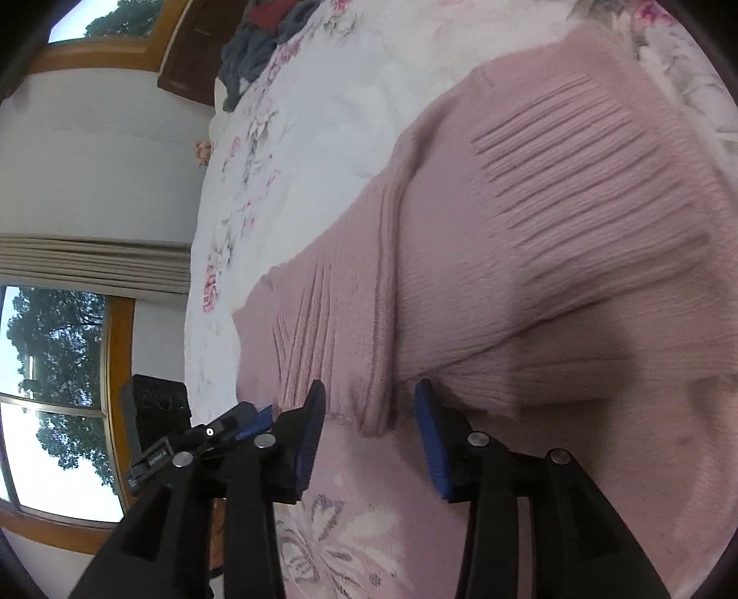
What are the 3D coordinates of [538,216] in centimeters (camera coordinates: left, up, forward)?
(-6.5, 3.8, 9.1)

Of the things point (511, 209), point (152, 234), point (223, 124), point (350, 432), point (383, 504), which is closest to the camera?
point (511, 209)

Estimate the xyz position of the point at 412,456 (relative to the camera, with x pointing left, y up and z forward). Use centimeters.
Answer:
(-2.3, -7.7, 13.7)

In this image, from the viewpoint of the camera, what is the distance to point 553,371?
87 millimetres

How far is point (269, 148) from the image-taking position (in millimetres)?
421

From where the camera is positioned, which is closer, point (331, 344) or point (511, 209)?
point (511, 209)

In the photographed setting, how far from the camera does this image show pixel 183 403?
9.96 inches

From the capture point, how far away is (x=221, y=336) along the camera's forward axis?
47.0 cm

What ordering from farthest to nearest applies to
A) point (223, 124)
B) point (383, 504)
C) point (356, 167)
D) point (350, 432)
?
1. point (223, 124)
2. point (356, 167)
3. point (350, 432)
4. point (383, 504)

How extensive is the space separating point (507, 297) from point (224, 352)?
466mm

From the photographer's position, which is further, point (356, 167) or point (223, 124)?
point (223, 124)

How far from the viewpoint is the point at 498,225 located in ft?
0.34

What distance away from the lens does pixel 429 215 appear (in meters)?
0.14

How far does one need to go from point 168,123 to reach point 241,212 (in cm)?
173.5

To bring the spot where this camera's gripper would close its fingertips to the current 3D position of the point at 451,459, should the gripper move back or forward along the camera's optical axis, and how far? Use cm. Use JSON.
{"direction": "back", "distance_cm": 5.5}

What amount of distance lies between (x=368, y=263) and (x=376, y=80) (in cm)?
19.2

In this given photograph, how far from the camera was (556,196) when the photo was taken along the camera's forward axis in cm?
8.3

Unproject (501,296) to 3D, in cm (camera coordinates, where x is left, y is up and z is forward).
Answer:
(-5.1, 0.7, 10.2)

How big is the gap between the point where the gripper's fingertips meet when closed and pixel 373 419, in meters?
0.03

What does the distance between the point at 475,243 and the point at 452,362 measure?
53mm

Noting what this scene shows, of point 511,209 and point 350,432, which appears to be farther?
point 350,432

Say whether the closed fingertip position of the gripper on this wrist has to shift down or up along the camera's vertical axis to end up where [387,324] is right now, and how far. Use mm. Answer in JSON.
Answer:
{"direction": "up", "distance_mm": 31}

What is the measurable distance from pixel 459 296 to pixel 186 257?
155.7 cm

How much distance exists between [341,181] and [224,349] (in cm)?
36.1

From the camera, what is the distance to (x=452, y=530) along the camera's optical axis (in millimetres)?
107

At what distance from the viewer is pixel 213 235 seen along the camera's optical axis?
2.128ft

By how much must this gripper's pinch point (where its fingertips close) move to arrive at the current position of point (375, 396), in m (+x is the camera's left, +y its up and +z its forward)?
(-0.002, -0.007, 0.018)
